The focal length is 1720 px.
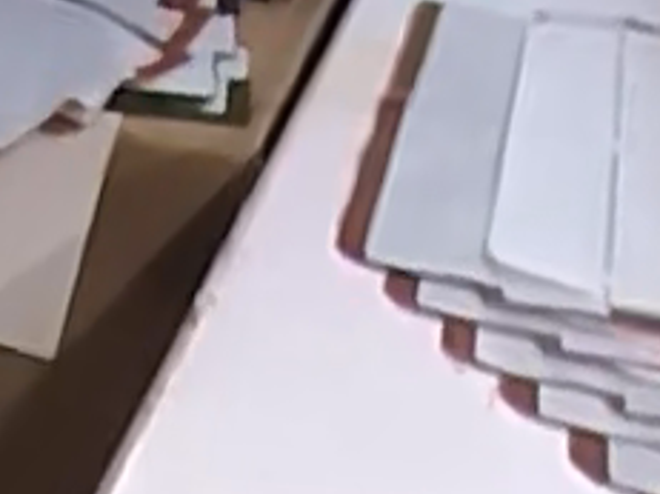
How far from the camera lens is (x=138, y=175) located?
2.181 ft

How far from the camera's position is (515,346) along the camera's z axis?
0.523m

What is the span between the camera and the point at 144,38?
0.722 m

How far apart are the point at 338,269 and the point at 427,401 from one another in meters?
0.063

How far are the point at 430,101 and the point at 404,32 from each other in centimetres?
6.9

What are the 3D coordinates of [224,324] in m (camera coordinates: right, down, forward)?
(-0.031, 0.023, 0.515)

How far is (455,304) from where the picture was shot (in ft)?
1.770

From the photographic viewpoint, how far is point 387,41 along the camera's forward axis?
2.315 feet

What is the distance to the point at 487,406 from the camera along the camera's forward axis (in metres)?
0.503

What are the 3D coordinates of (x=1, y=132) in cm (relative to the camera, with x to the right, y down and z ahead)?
(-12.3, -4.3, 63.9)

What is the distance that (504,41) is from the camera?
2.353 feet

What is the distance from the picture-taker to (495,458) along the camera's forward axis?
490 mm

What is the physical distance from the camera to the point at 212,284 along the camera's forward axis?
1.720 feet

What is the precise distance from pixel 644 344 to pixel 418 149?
0.126 m

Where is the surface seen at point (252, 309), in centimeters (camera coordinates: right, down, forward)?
(-2.4, 1.9, 52.6)
